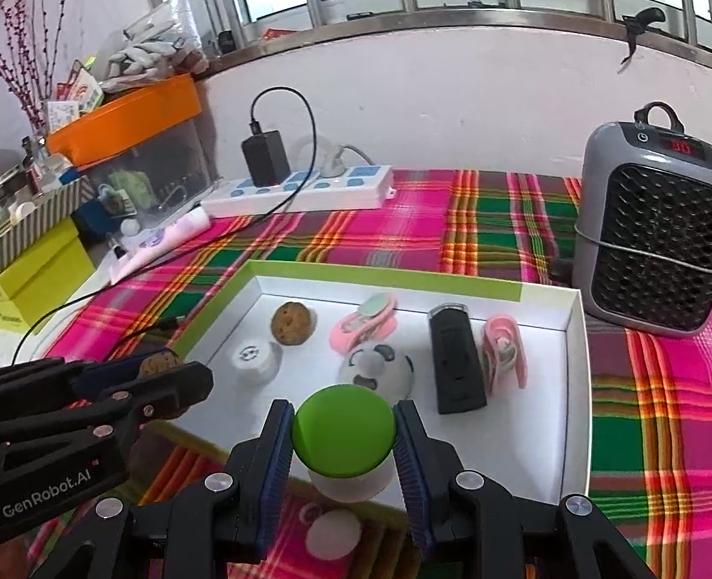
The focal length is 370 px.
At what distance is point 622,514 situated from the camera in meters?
0.118

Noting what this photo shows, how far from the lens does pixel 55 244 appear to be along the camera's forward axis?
1.217 feet

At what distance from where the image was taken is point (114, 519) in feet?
0.177

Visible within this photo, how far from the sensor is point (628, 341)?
0.196m

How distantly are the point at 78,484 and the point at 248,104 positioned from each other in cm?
60.5

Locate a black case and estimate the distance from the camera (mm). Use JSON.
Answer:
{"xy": [453, 363], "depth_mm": 188}

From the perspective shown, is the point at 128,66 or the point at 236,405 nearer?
the point at 236,405

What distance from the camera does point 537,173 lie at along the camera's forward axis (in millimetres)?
469

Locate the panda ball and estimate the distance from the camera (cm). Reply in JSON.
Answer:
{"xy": [378, 369], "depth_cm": 19.4}

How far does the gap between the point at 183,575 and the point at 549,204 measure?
422 millimetres

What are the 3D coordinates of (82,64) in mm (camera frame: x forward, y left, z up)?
(362, 398, 350)

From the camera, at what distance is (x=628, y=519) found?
0.115 m

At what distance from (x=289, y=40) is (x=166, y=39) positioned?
7.52 inches

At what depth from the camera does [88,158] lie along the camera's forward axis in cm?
43.4

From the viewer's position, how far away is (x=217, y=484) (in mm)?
71

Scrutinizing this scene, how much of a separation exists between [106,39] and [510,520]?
28.04 inches

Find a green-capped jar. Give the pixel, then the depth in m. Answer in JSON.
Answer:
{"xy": [345, 444], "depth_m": 0.104}

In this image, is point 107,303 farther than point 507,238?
Yes

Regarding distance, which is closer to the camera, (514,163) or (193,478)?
(193,478)

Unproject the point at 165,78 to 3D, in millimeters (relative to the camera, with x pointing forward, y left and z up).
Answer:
(433, 277, 321)
